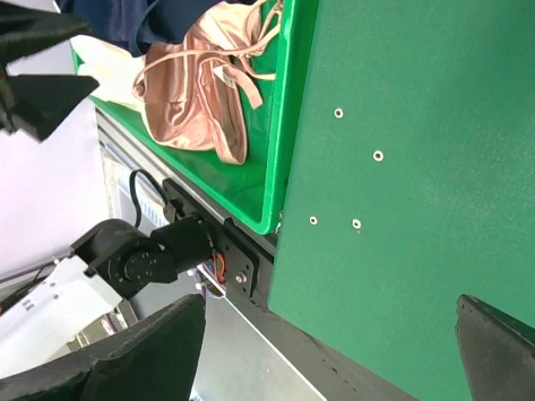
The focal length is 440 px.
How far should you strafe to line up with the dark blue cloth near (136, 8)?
left by 166 millimetres

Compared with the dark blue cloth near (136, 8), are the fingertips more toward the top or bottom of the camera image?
bottom

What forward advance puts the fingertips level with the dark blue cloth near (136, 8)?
approximately 318 millimetres

